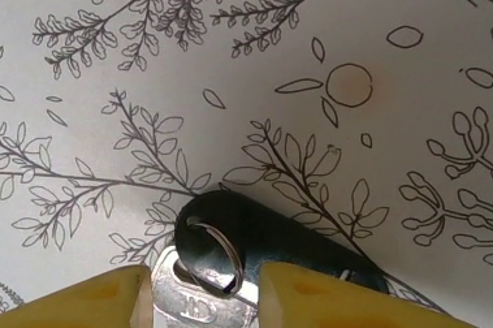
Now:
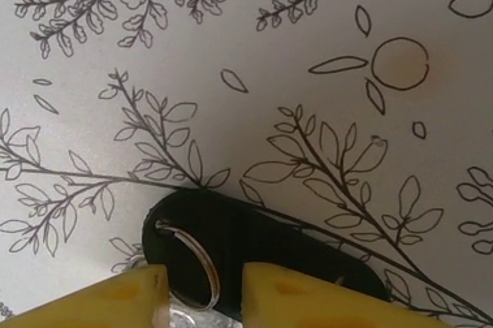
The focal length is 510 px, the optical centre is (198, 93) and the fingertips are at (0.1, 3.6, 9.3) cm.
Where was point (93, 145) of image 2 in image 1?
[95, 152]
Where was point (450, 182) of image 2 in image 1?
[394, 184]
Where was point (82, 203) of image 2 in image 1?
[86, 203]
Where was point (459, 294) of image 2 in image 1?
[405, 281]
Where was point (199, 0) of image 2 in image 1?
[185, 32]
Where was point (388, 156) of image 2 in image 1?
[341, 162]
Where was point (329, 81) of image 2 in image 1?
[292, 99]
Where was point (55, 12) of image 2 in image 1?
[66, 40]
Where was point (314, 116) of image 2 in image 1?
[280, 128]
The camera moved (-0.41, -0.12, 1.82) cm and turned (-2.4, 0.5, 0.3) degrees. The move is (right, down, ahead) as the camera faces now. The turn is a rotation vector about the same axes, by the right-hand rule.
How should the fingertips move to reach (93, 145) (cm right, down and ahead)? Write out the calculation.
Match in image 1: (95, 152)
Lens distortion: small
Without the rotation = (95, 152) rotated by (2.4, -0.5, -0.3) degrees = (91, 131)
Parallax in y = 131 - 145 = -14 px
Pixels from centre = 131 - 93 = 38 px
Depth = (focal length * move down - pixels from centre * move ahead) / parallax = (510 * (-0.12) - 38 * 1.82) / (-14) = (-61.2 - 69.16) / (-14) = -130.36 / (-14) = 9.3 cm
Right of the camera = (x - centre x) * depth / focal length = (93 - 198) * 9.3 / 510 = -1.9 cm
Down from the camera = (y - centre y) * depth / focal length = (145 - 93) * 9.3 / 510 = 0.9 cm
Offset = (right, down, depth) - fingertips = (-1.9, 0.9, 9.3) - (0.1, 3.6, 9.3) = (-2.0, -2.7, 0.0) cm
If I closed now, would that point be between the fingertips? no
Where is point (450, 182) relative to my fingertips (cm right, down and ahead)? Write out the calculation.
Match in image 1: (394, 184)
Lens distortion: small
Without the rotation = (394, 184) rotated by (2.4, -0.5, -0.3) degrees = (388, 161)
Parallax in x = 388 - 450 = -62 px
Pixels from centre = 388 - 198 = 190 px
Depth = (focal length * move right - pixels from centre * move ahead) / parallax = (510 * (-0.41) - 190 * 1.82) / (-62) = (-209.1 - 345.8) / (-62) = -554.9 / (-62) = 8.9 cm
Right of the camera = (x - centre x) * depth / focal length = (450 - 198) * 8.9 / 510 = 4.4 cm
Down from the camera = (y - centre y) * depth / focal length = (182 - 93) * 8.9 / 510 = 1.6 cm
Offset = (right, down, depth) - fingertips = (4.4, 1.6, 8.9) - (0.1, 3.6, 9.3) = (4.3, -2.0, -0.4) cm
If I closed now, would that point be between the fingertips? no
